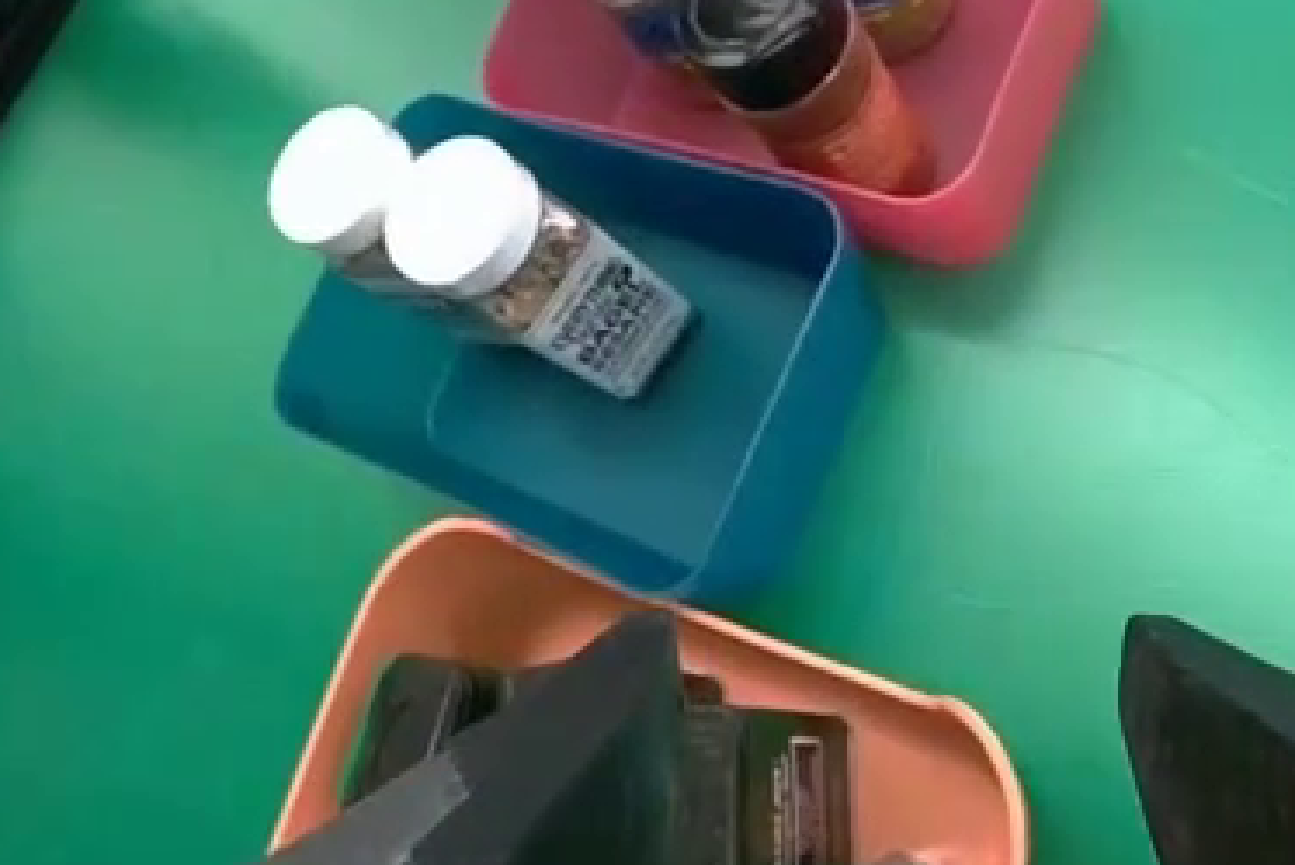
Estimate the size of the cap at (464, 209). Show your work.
Actual span ≈ 4.4 cm
Endpoints: (427, 285), (495, 148)
Span in the image = √((495 - 427)² + (285 - 148)²) = 153 px
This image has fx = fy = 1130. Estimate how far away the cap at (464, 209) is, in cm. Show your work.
Distance = focal length × actual span / span in the image = 1130 × 4.4 / 153 = 32.5 cm
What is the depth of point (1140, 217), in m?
0.357
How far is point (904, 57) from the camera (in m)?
0.398
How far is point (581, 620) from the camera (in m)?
0.376
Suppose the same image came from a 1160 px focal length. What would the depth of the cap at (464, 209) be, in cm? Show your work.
Distance = focal length × actual span / span in the image = 1160 × 4.4 / 153 = 33.4 cm
